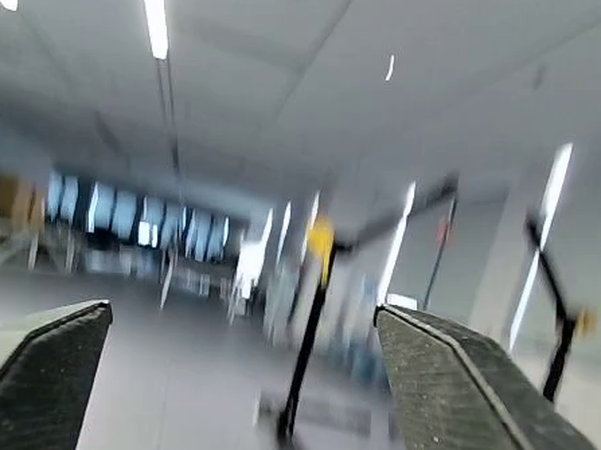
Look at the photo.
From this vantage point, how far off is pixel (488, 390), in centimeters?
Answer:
6.1 centimeters.
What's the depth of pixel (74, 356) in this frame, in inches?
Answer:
That's 2.9 inches.
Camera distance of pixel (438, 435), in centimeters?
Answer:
The camera is 7.0 centimeters from pixel (438, 435).
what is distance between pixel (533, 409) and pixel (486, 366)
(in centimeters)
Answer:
I'd say 0.9 centimeters.
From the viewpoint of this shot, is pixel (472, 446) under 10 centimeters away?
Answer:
yes
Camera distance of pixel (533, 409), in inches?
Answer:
Somewhere near 2.3 inches.
